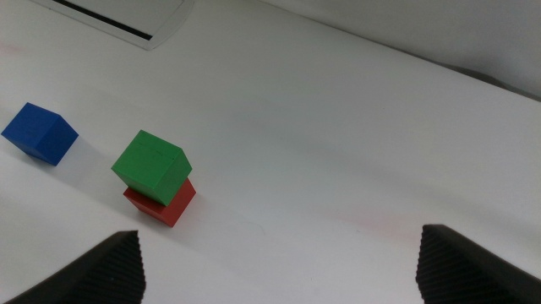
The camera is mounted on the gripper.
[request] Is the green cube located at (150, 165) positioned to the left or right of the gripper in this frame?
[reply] Left, no doubt.
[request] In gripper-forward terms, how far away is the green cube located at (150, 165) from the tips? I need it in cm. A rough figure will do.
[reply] About 25 cm along the axis.
